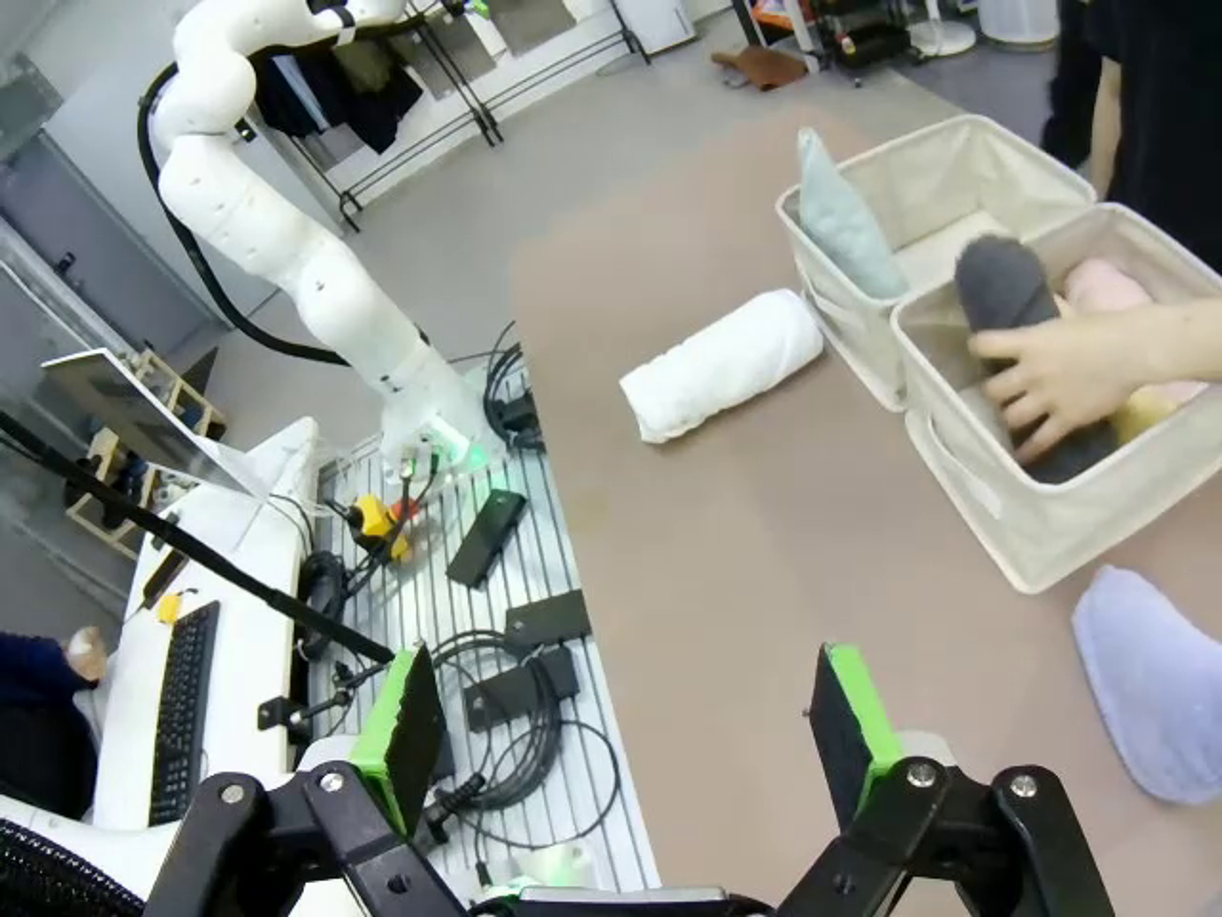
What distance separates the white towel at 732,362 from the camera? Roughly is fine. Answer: 679 mm
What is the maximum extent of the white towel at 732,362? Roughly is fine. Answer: 207 mm
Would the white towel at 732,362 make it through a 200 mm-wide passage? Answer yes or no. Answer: yes
